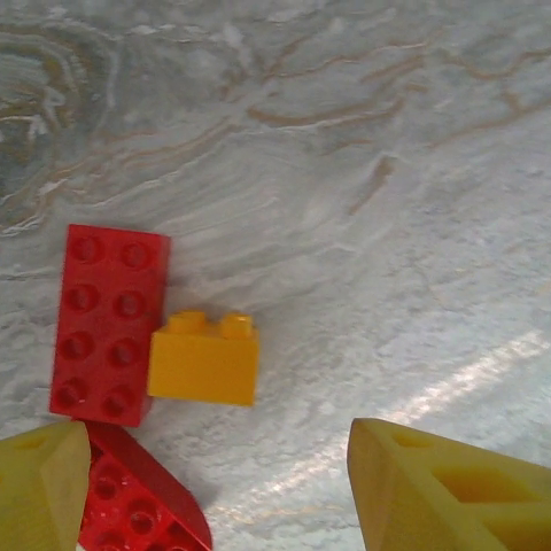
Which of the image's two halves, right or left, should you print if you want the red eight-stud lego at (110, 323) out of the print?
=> Right.
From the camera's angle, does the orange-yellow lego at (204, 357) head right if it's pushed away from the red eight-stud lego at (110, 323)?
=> Yes.
